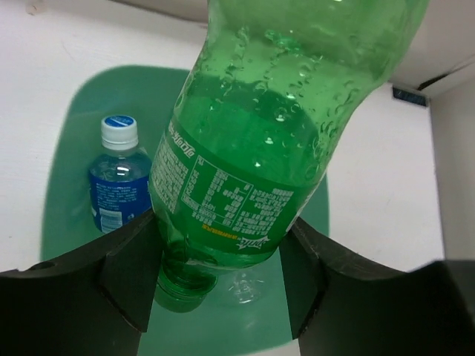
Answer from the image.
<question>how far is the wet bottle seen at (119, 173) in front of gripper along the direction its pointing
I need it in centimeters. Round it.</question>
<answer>9 cm</answer>
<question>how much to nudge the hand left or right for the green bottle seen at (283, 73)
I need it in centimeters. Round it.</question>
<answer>2 cm right</answer>
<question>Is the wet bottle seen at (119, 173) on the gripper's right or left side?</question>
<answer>left</answer>
